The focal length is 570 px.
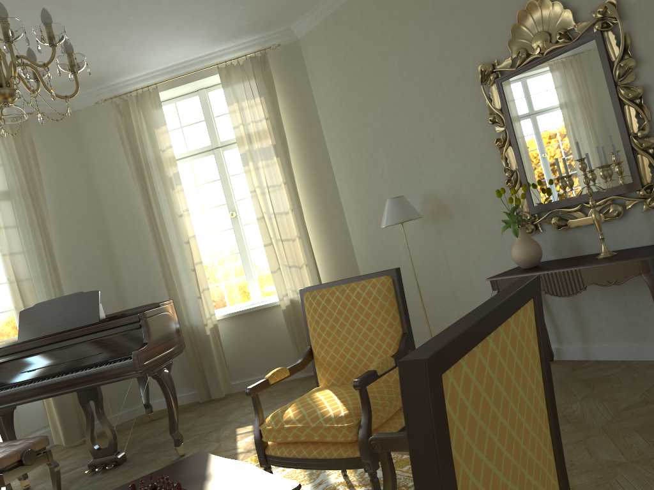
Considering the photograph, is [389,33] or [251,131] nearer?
[389,33]

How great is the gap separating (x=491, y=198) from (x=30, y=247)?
4534 mm

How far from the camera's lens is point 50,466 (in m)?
3.68

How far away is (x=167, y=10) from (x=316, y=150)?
6.51ft

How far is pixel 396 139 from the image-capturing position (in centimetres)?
520

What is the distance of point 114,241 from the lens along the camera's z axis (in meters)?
6.35

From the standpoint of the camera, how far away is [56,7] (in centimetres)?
438

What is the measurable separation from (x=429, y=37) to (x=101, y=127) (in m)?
3.78

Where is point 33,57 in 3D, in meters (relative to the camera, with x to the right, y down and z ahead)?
(-1.38, -0.89, 2.67)

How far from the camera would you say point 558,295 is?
365 centimetres

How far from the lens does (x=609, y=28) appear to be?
3.55 m

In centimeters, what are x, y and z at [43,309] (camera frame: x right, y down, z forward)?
(-227, 51, 454)

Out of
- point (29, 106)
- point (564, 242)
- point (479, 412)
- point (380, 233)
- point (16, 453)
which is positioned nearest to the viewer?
point (479, 412)

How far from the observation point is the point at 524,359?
3.99 feet

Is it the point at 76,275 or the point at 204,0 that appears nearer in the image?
the point at 204,0

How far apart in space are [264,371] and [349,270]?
1.45 metres

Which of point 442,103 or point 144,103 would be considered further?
point 144,103

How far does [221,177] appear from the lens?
646 cm

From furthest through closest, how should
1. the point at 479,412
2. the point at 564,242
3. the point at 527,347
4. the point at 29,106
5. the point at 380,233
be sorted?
the point at 29,106
the point at 380,233
the point at 564,242
the point at 527,347
the point at 479,412

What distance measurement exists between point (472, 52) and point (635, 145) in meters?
1.45

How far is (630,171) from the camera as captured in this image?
361 cm

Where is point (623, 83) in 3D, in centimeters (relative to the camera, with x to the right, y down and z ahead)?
(186, -102, 356)

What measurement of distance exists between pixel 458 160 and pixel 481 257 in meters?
0.83
